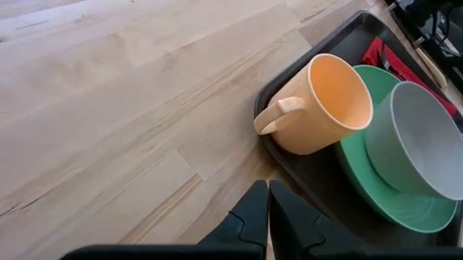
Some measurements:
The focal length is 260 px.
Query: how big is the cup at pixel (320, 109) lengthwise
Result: ~11.6 centimetres
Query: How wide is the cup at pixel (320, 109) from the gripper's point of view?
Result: ~8.0 centimetres
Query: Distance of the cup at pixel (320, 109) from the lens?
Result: ~24.5 centimetres
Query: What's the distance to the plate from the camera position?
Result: ~37.0 centimetres
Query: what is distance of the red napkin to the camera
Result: ~48.8 centimetres
